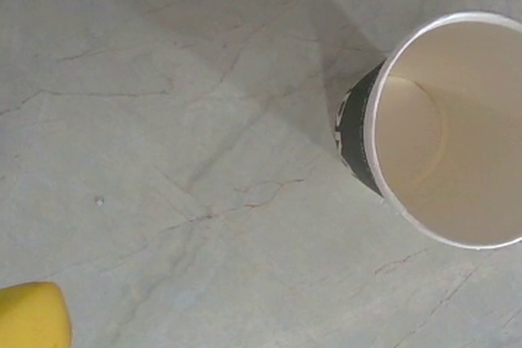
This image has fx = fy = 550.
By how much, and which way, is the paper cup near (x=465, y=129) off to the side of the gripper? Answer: Right 2.6 in
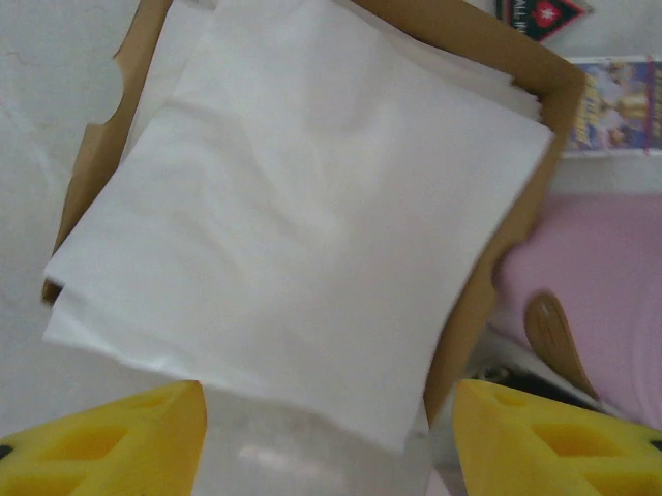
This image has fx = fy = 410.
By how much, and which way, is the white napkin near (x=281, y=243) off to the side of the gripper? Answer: Left 0.9 in
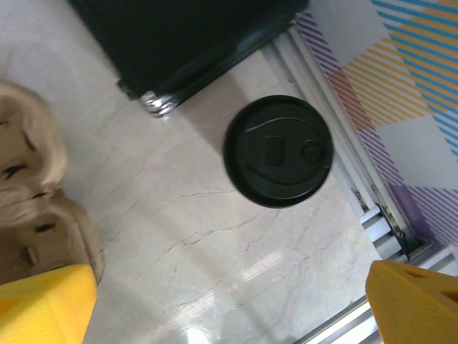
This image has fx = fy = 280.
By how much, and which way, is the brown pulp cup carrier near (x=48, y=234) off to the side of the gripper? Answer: Left 7.2 in
